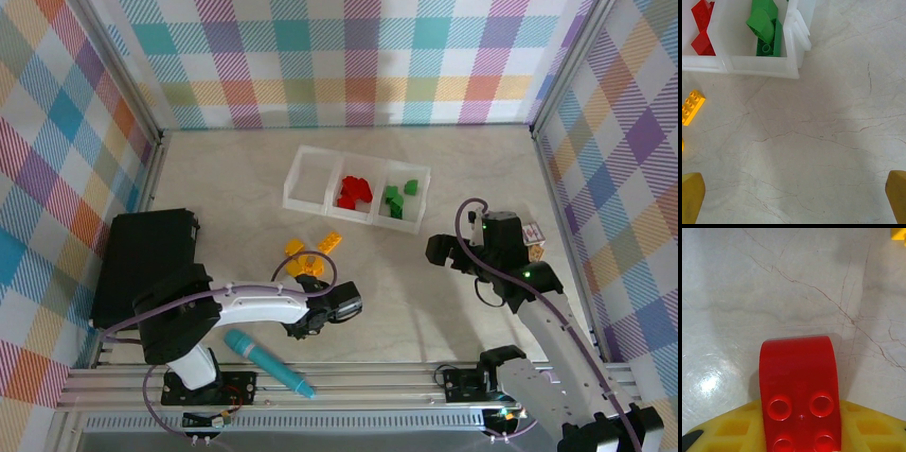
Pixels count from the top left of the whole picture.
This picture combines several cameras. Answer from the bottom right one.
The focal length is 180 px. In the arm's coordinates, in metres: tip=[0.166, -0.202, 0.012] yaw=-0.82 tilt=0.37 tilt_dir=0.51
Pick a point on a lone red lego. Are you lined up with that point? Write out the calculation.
Lone red lego: pixel (799, 386)
Spot straight below the gripper: (803, 410)
Gap right in the picture: about -0.004 m
Gap up in the picture: about 0.020 m
Picture right, in the arm's axes = (cos(yaw), sin(yaw)) = (cos(-0.82), sin(-0.82)) = (0.682, -0.731)
Picture up, in the arm's axes = (-sin(yaw), cos(yaw)) = (0.731, 0.682)
Move = gap right * picture right + gap up * picture up = -0.004 * (0.682, -0.731) + 0.020 * (0.731, 0.682) = (0.012, 0.017) m
New position = tip + move = (0.166, -0.202) + (0.012, 0.017) = (0.178, -0.185) m
Length of the move = sqrt(0.012^2 + 0.017^2) = 0.021 m
Lined up (within 0.02 m)? 0.021 >= 0.02, so no
